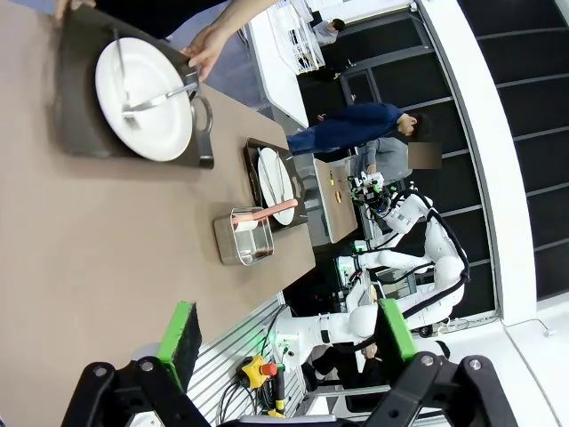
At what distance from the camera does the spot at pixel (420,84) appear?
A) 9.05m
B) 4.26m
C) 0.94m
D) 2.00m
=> B) 4.26m
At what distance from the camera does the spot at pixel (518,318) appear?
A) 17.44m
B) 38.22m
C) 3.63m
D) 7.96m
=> C) 3.63m
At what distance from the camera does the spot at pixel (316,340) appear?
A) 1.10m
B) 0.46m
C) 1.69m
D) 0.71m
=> A) 1.10m
